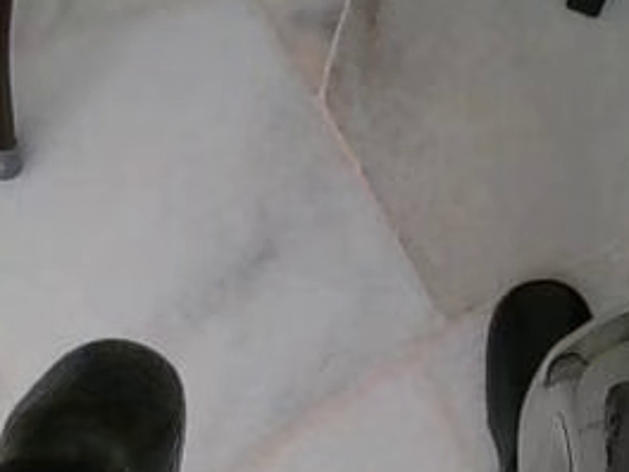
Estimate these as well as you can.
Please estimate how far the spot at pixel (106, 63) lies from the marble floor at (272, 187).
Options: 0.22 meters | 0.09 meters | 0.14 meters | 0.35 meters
0.14 meters
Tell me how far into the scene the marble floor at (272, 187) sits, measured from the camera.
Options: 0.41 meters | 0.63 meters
0.63 meters
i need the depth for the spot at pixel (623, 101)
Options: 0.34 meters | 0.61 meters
0.61 meters
